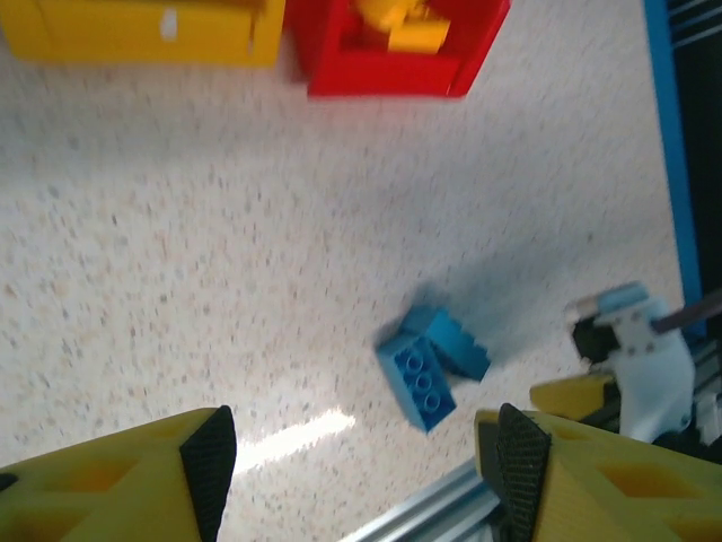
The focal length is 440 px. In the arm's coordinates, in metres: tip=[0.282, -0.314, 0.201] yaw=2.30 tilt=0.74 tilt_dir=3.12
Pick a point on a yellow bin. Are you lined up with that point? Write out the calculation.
Yellow bin: at (135, 34)
Where the gripper would land, going straight down: (198, 342)
Error right in the picture ≈ -0.038 m
Error up in the picture ≈ 0.148 m
Picture right, in the arm's axes = (cos(yaw), sin(yaw)) = (cos(2.30), sin(2.30)) = (-0.666, 0.746)
Picture up, in the arm's axes = (-sin(yaw), cos(yaw)) = (-0.746, -0.666)
Move = error right * picture right + error up * picture up = -0.038 * (-0.666, 0.746) + 0.148 * (-0.746, -0.666) = (-0.085, -0.127) m
New position = tip + move = (0.282, -0.314) + (-0.085, -0.127) = (0.197, -0.441) m
Length of the move = sqrt((-0.085)^2 + (-0.127)^2) = 0.153 m
Lined up (within 0.02 m)? 0.153 >= 0.02, so no
